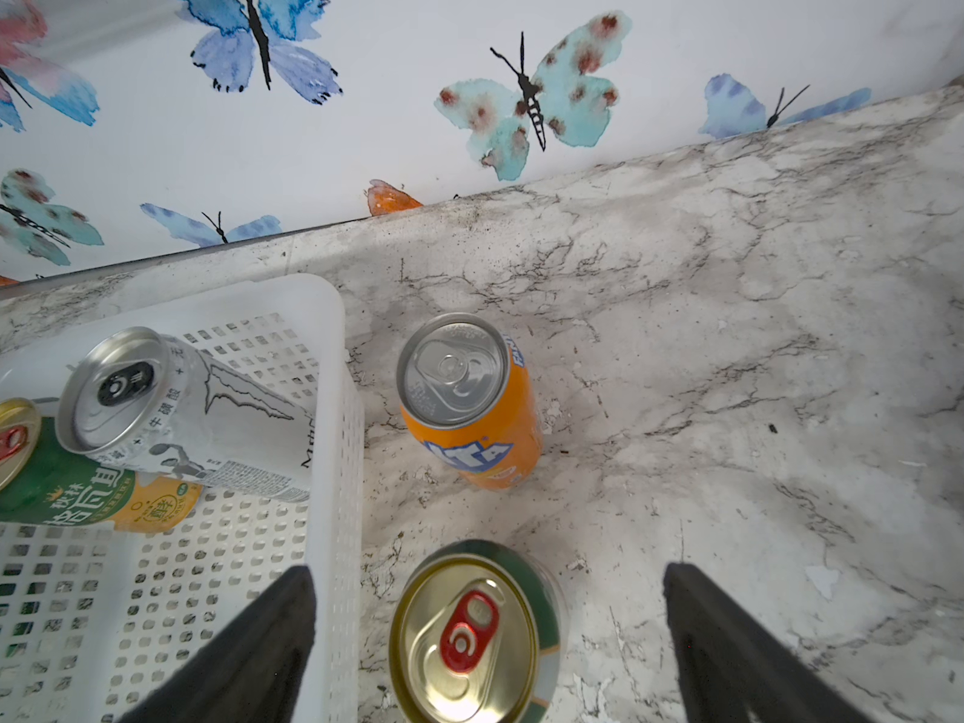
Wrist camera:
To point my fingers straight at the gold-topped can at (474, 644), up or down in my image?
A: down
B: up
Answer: A: down
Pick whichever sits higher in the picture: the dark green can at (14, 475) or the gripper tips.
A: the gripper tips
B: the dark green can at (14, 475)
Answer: B: the dark green can at (14, 475)
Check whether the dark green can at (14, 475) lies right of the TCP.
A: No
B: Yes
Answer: A: No
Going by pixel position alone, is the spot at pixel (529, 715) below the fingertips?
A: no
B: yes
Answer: B: yes
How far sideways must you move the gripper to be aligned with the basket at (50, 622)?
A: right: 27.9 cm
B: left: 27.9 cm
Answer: B: left: 27.9 cm
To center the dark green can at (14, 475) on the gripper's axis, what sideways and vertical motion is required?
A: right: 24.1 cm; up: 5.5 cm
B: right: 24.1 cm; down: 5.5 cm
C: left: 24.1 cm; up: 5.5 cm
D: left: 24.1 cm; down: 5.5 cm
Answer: D: left: 24.1 cm; down: 5.5 cm
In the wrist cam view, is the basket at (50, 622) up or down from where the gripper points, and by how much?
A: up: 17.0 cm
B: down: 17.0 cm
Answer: B: down: 17.0 cm
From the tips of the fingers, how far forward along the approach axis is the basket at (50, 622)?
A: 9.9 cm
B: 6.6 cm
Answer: A: 9.9 cm
